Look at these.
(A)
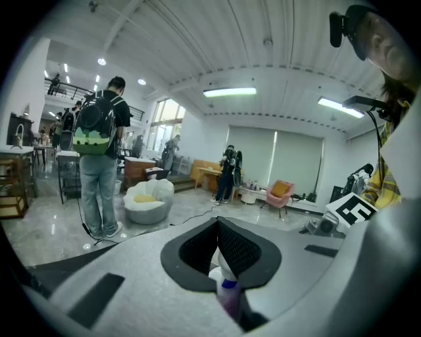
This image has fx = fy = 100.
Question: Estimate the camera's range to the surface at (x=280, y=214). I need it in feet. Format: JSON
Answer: {"value_ft": 7.5}

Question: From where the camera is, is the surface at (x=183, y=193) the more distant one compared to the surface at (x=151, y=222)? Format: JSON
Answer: {"value": true}

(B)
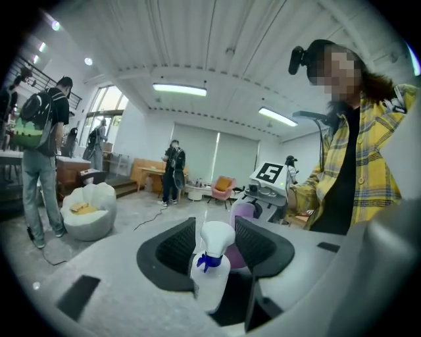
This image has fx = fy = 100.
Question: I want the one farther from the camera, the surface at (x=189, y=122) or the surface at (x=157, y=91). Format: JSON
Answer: {"value": "surface at (x=189, y=122)"}

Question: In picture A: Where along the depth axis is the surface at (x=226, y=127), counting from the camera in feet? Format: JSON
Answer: {"value_ft": 12.1}

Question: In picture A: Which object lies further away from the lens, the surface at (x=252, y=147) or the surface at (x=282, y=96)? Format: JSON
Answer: {"value": "surface at (x=252, y=147)"}

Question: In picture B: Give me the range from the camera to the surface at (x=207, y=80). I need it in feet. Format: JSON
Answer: {"value_ft": 5.7}

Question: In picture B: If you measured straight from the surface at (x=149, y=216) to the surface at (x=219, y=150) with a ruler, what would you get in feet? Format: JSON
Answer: {"value_ft": 10.0}

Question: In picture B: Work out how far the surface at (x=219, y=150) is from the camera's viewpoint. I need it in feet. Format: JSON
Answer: {"value_ft": 12.4}

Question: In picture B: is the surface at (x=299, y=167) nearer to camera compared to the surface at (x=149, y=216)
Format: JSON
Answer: {"value": false}

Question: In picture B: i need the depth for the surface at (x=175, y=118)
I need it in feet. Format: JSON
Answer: {"value_ft": 11.0}

